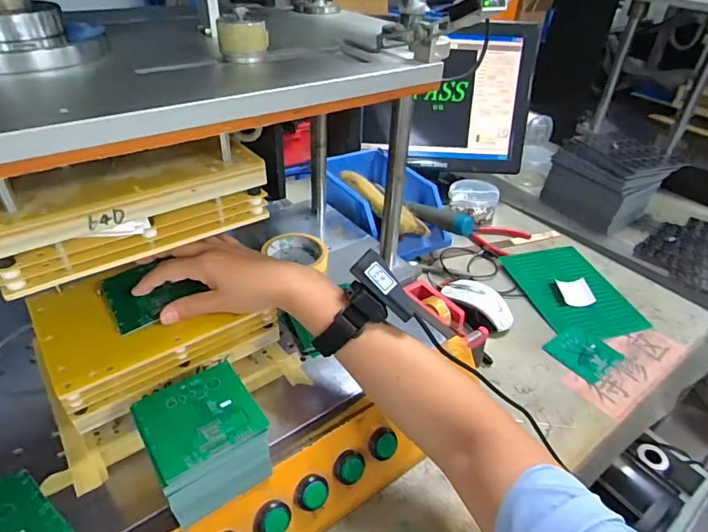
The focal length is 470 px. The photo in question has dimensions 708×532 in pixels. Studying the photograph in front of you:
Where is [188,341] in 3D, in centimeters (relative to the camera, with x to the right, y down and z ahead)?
(-15.2, 6.9, 43.3)

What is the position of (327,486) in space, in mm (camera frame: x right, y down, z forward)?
(-25, 211, 448)

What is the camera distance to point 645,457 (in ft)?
2.272

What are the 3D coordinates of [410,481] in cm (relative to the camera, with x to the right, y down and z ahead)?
(6.0, 23.1, 50.0)

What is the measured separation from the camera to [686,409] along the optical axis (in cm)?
136.4

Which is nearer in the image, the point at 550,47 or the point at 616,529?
the point at 616,529

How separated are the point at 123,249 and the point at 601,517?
0.383m

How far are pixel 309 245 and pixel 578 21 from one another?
95.1 centimetres

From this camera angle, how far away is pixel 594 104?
1.162 m

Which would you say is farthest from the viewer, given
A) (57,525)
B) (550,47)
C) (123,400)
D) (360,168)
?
(550,47)

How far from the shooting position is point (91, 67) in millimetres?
391

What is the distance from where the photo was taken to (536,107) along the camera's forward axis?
1322 mm

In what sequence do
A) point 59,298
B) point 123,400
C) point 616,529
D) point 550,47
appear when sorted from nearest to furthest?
1. point 616,529
2. point 123,400
3. point 59,298
4. point 550,47

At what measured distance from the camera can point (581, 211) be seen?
3.210 feet

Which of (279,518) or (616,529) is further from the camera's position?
(279,518)

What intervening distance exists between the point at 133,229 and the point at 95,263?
4.0 centimetres

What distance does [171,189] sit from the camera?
34.7 cm

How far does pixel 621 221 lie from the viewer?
3.051ft

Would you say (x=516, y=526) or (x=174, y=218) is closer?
(x=516, y=526)

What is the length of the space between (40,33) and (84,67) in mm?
36

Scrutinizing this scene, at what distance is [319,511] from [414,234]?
436 millimetres

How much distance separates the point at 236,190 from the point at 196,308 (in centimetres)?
12.4

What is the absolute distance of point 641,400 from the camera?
602mm
